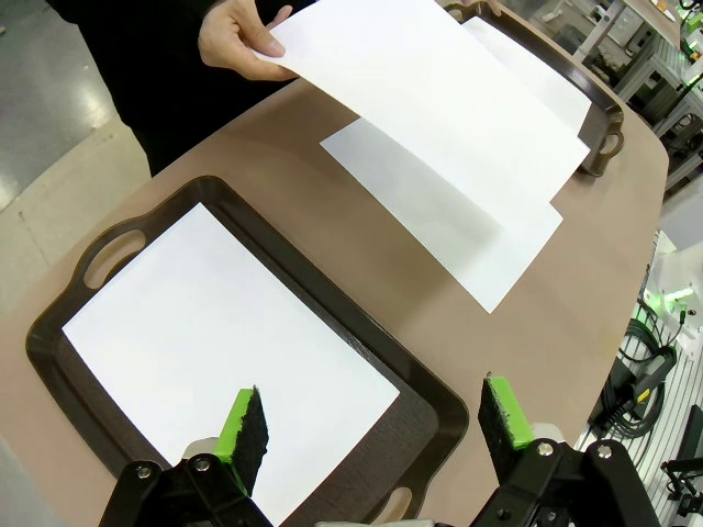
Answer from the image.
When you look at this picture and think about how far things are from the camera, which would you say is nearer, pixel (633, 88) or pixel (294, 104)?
The closer one is pixel (294, 104).
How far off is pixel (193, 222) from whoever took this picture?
That's 406 mm.
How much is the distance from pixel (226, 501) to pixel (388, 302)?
It's about 350 mm.
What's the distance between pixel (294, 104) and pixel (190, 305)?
It's about 298 mm.
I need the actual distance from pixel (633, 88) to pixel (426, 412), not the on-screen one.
My estimate is 2064 mm.
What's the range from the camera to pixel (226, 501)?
Pixel (226, 501) sits about 82 mm away.
